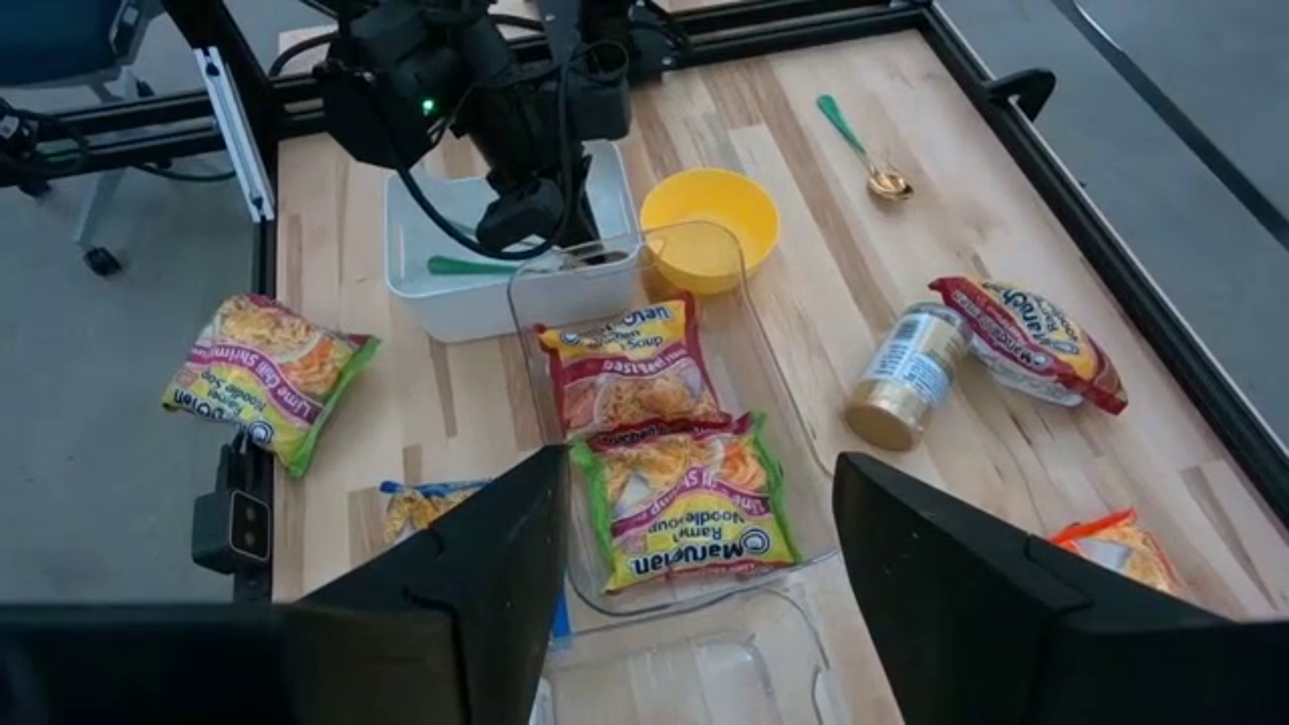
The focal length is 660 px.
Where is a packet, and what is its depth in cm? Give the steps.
Position in the image: (1044, 359)
Edge pixels: (951, 278), (1105, 410)
Apparent size = √((1105 - 951)² + (410 - 278)²) = 203 px
True size ≈ 15.1 cm
Distance = focal length × true size / apparent size = 660 × 15.1 / 203 = 49.1 cm
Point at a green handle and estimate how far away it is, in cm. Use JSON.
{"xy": [826, 101], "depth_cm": 69.9}
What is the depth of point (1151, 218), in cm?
174.7
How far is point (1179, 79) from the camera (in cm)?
201.4
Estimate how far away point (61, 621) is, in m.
0.035
